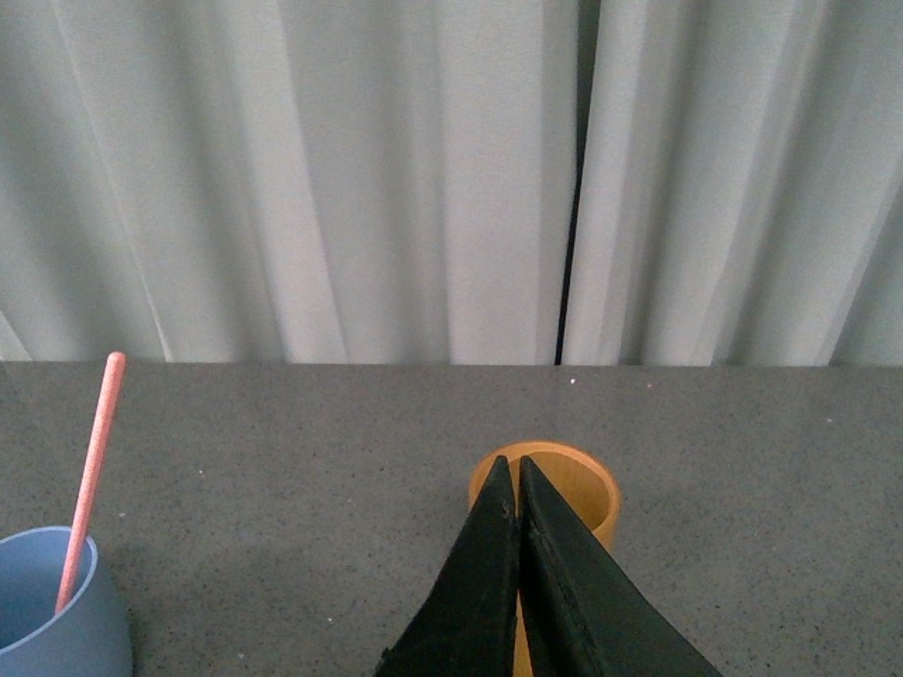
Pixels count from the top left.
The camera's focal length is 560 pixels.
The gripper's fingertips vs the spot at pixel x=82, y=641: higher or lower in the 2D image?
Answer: higher
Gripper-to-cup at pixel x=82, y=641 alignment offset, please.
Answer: left: 7.8 inches, then down: 8.0 inches
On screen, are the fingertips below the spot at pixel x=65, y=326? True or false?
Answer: true
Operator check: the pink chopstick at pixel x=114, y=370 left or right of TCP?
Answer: left
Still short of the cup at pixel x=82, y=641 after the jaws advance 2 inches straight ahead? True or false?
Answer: true
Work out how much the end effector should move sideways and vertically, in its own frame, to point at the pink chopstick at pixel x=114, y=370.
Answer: left: 6.5 inches, then down: 2.8 inches
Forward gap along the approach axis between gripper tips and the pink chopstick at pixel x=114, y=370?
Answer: 5.7 inches
